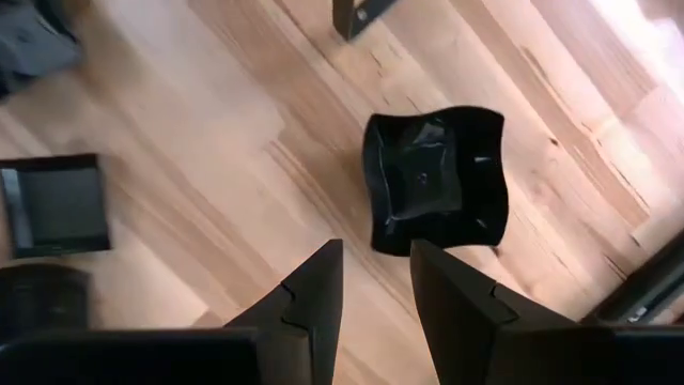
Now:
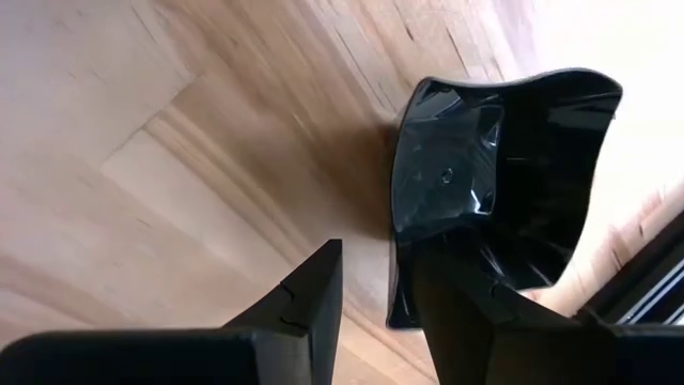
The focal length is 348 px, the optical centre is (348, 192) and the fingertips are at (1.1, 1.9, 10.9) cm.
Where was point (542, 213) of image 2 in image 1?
[487, 202]
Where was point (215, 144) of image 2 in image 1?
[294, 157]
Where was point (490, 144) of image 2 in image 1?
[446, 157]
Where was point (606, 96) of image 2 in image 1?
[494, 119]
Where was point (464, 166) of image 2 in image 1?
[434, 171]
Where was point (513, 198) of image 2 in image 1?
[471, 191]
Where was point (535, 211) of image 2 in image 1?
[483, 201]
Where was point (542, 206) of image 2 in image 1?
[486, 197]
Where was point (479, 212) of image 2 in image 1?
[452, 202]
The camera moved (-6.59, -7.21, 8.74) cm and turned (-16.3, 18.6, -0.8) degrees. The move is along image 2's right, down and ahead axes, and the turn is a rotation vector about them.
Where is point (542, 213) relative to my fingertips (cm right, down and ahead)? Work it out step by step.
Same point in image 1: (487, 202)
Lens distortion: small
Corrected for the turn = (487, 202) rotated by (16.3, -18.6, 0.8) degrees = (369, 104)
Disparity in x = 369 − 542 = -173 px
Pixels from centre = 369 − 348 = 21 px
Depth = (focal length × move right − pixels from centre × move ahead) / disparity = (348 × (-6.59) − 21 × 8.74) / (-173) = (-2293.32 − 183.54) / (-173) = -2476.86 / (-173) = 14.3 cm
Right of the camera = (x − centre x) × depth / focal length = (542 − 348) × 14.3 / 348 = 8.0 cm
Down from the camera = (y − centre y) × depth / focal length = (213 − 192) × 14.3 / 348 = 0.9 cm
From the fingertips = (right, down, depth) − fingertips = (8.0, 0.9, 14.3) − (1.1, 1.9, 10.9) = (6.9, -1.0, 3.4) cm
Is that point where the fingertips would close? no
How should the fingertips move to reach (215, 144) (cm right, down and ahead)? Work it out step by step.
Same point in image 1: (294, 157)
Lens distortion: small
Corrected for the turn = (294, 157) rotated by (16.3, -18.6, 0.8) degrees = (158, 37)
Disparity in y = 37 − 144 = -107 px
Pixels from centre = 37 − 192 = -155 px
Depth = (focal length × move down − pixels from centre × move ahead) / disparity = (348 × (-7.21) − (-155) × 8.74) / (-107) = (-2509.08 − (-1354.7)) / (-107) = -1154.38 / (-107) = 10.8 cm
Right of the camera = (x − centre x) × depth / focal length = (215 − 348) × 10.8 / 348 = -4.1 cm
Down from the camera = (y − centre y) × depth / focal length = (144 − 192) × 10.8 / 348 = -1.5 cm
From the fingertips = (right, down, depth) − fingertips = (-4.1, -1.5, 10.8) − (1.1, 1.9, 10.9) = (-5.2, -3.4, -0.1) cm
Is that point where the fingertips would close? no
